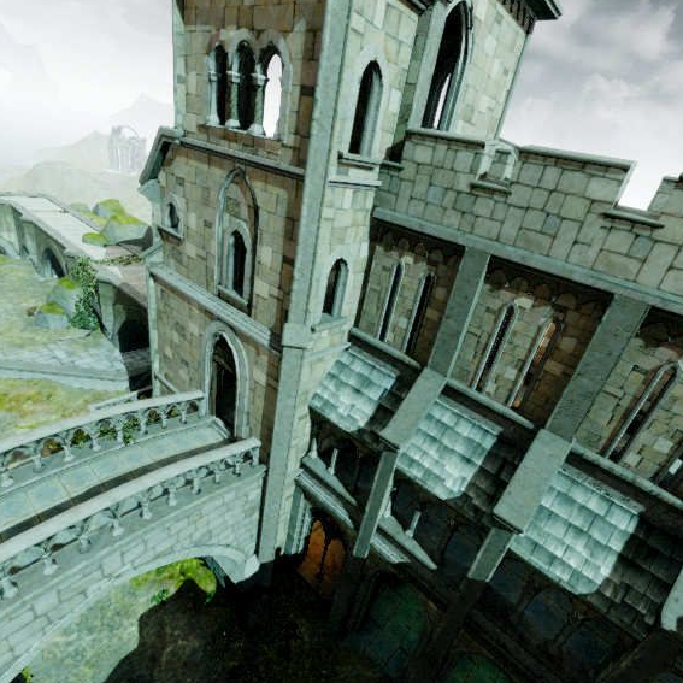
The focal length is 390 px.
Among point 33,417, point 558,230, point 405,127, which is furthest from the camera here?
point 33,417

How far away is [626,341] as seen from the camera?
7.39 m

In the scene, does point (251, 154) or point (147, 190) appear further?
point (147, 190)

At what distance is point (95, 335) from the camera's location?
27187 millimetres

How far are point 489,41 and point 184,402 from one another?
48.2ft

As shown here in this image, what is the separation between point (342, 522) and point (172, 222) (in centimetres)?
1159

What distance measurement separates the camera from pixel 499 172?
1144 cm

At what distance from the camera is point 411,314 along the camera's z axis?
35.3 feet

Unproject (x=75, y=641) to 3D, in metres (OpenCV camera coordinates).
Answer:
(-8.83, 9.99, 12.76)

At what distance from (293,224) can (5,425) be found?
20.7 meters

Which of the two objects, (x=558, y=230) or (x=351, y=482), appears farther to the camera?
(x=351, y=482)

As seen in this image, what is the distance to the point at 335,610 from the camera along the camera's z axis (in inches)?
527

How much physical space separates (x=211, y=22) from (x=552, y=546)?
14.7 meters

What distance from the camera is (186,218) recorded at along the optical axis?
494 inches

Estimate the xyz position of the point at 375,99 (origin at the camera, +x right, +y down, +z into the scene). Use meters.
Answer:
(0.80, -5.63, 9.13)

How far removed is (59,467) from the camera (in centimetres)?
1055

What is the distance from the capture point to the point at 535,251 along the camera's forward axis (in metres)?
8.14

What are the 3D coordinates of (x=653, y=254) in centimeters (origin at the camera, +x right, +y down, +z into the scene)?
(565, -156, 688)

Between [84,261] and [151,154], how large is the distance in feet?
54.9

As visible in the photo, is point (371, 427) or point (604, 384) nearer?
point (604, 384)

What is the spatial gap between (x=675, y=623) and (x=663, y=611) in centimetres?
22

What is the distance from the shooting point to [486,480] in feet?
30.8

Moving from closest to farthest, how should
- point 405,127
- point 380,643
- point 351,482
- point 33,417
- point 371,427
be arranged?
point 405,127
point 371,427
point 351,482
point 380,643
point 33,417
